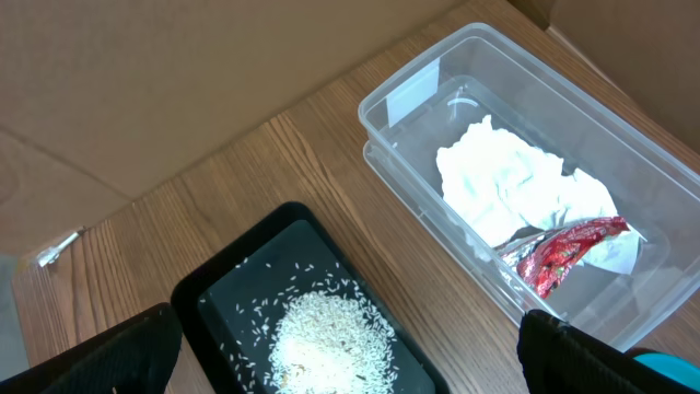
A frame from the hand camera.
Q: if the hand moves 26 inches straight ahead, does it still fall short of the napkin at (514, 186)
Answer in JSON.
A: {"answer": false}
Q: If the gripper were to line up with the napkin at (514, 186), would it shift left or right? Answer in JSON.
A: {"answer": "right"}
